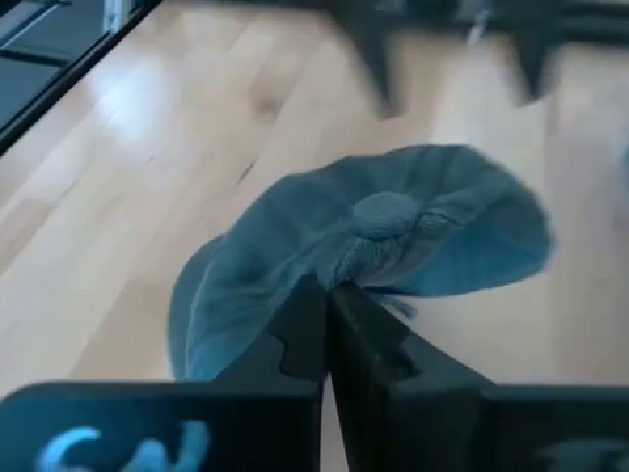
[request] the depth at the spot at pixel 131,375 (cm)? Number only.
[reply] 25.2
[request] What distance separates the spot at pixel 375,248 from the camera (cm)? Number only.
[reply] 11.7
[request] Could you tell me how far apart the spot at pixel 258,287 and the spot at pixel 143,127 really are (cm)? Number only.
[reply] 33.2
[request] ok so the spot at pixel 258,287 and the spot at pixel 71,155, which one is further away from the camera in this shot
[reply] spot at pixel 71,155
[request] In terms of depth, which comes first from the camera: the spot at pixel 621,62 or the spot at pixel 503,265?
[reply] spot at pixel 503,265
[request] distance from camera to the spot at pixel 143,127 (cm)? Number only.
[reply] 39.6
